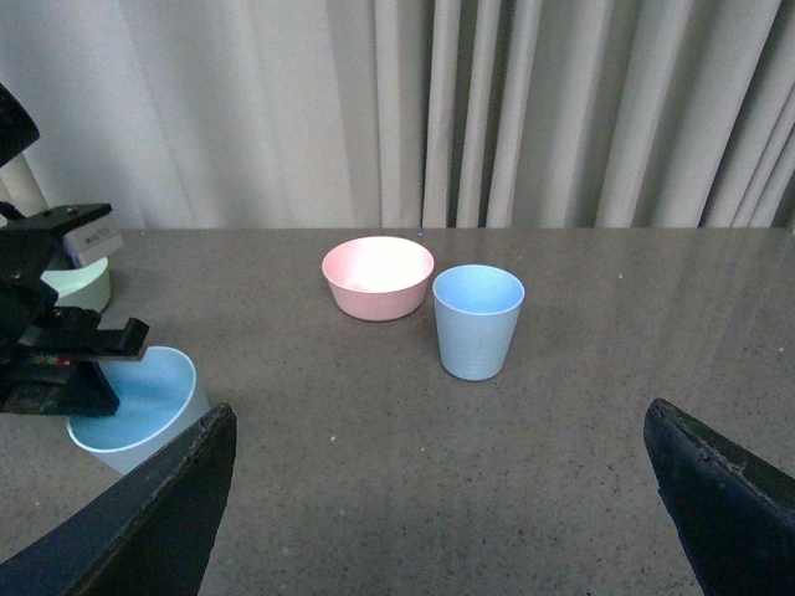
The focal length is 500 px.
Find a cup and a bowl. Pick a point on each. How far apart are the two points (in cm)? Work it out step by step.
Cup: pixel (478, 298), depth ~ 46.0 cm
Bowl: pixel (377, 273), depth ~ 59.1 cm
Gap across the image ~ 10.5 cm
Depth gap = 59.1 - 46.0 = 13.1 cm
Distance = sqrt(gap across the image**2 + depth gap**2) = sqrt(10.5**2 + 13.1**2) = 16.8 cm
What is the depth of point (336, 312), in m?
0.542
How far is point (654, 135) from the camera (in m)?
0.631
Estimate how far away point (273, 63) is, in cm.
60.0
